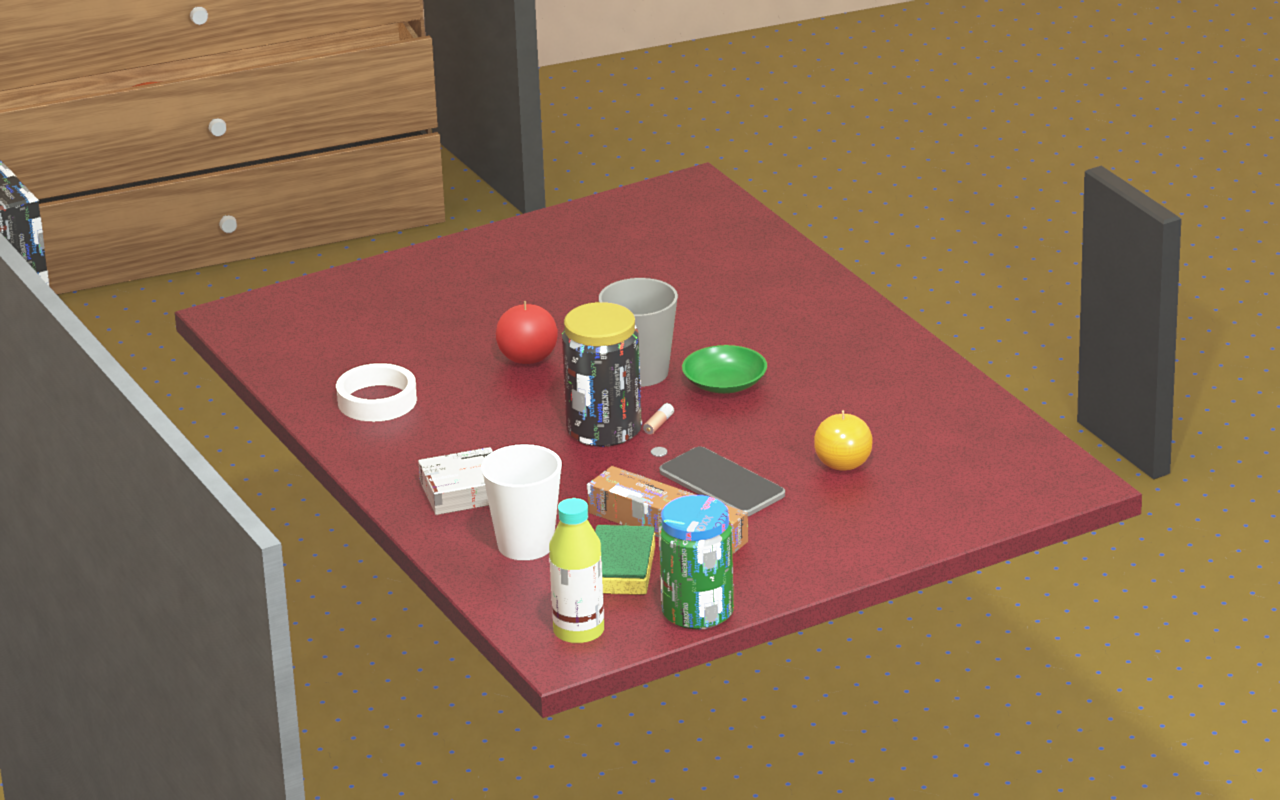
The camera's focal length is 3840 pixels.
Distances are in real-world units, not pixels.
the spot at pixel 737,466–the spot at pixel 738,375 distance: 21 centimetres.
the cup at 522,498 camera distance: 412 centimetres.
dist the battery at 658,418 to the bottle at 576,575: 45 centimetres.
